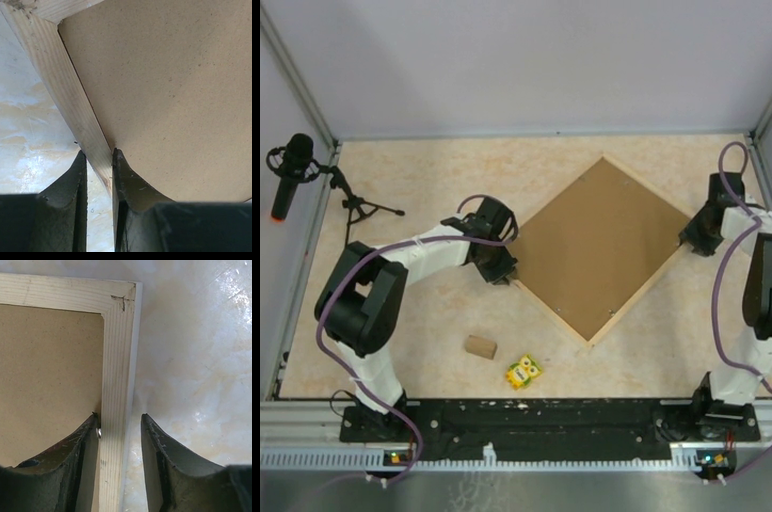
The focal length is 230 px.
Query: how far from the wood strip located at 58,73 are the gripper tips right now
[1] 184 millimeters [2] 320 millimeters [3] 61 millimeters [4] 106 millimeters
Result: 3
